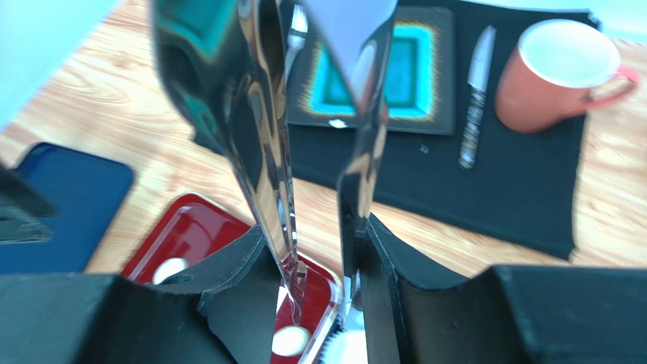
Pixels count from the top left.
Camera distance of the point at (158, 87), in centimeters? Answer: Roughly 50.5 cm.
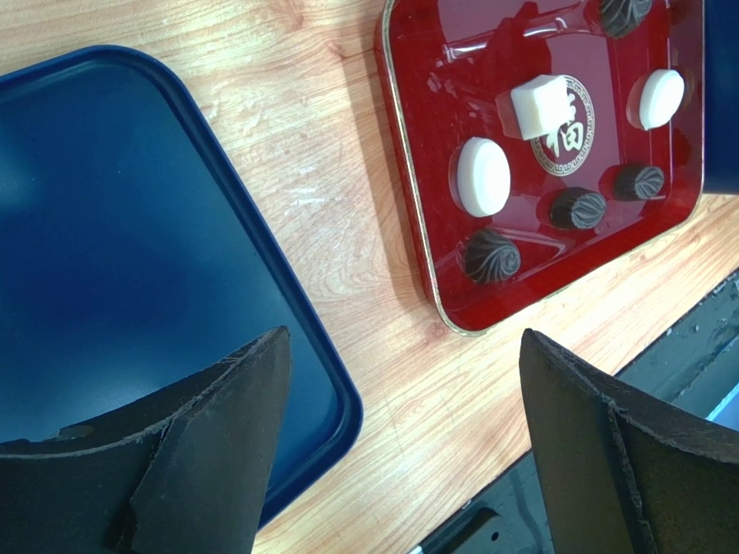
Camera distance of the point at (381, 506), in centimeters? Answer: Roughly 26.6 cm.
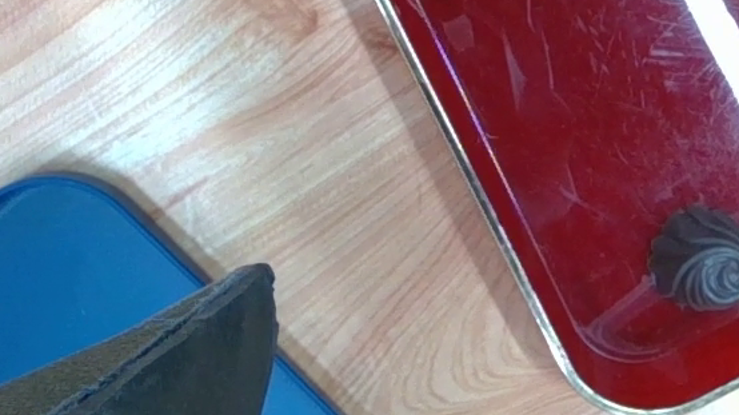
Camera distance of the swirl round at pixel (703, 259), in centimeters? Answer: Roughly 21.8 cm.
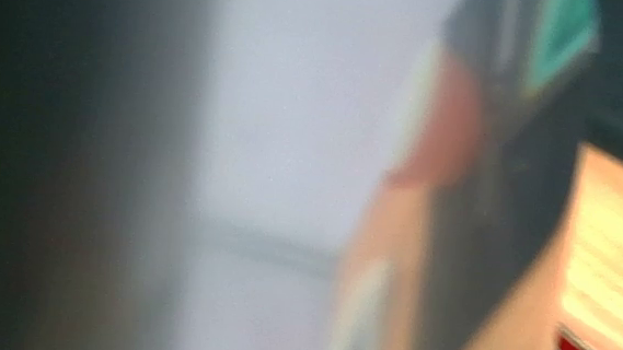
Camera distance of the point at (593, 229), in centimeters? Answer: Roughly 28.2 cm.
